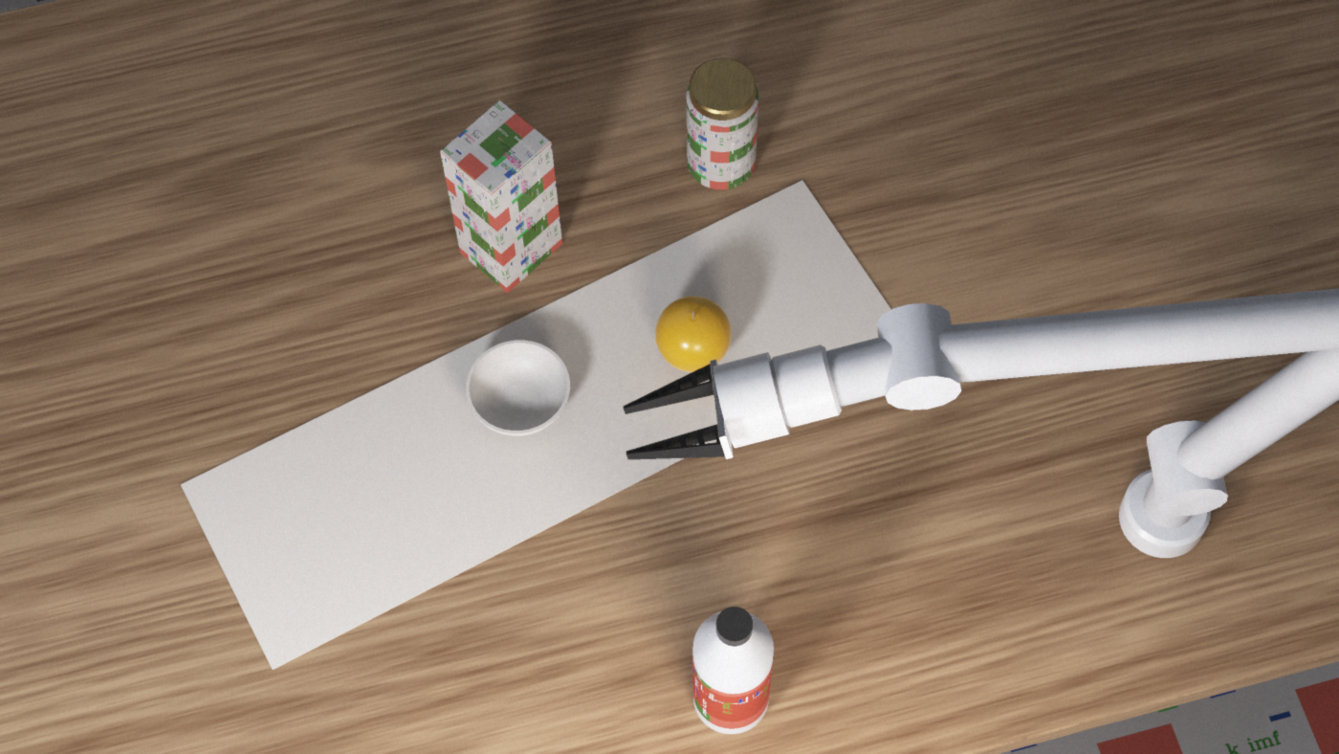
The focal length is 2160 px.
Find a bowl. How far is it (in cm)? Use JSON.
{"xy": [517, 388], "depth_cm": 205.5}
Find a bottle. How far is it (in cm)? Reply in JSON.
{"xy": [732, 671], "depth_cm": 177.8}
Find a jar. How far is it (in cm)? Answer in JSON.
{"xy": [721, 123], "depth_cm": 204.7}
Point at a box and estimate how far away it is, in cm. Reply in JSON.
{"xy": [503, 195], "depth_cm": 196.0}
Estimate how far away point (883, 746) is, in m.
1.900
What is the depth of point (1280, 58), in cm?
221.9
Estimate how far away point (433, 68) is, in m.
2.225
